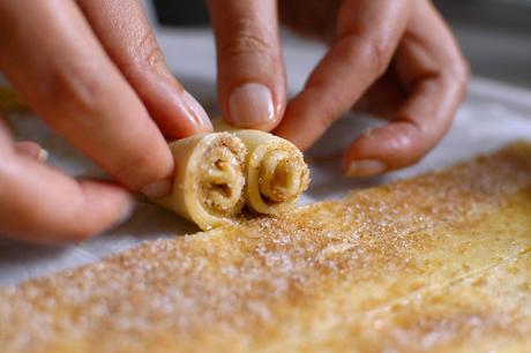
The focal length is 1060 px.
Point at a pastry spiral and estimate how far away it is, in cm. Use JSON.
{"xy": [208, 179], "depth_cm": 27.9}
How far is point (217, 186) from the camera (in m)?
0.281
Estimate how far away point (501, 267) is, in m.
0.274
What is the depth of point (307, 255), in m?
0.269
